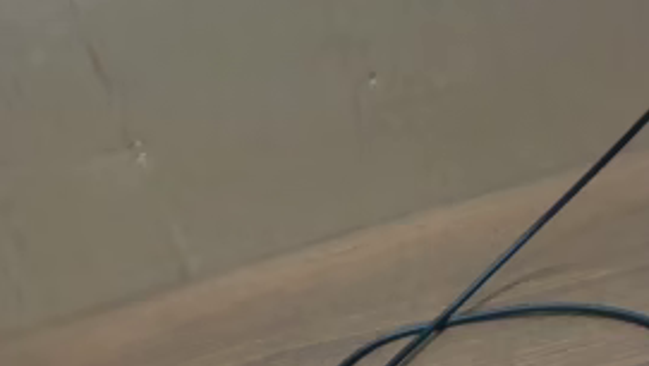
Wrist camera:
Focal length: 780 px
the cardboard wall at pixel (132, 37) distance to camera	600 mm
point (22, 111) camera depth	620 mm
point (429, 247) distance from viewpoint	582 mm
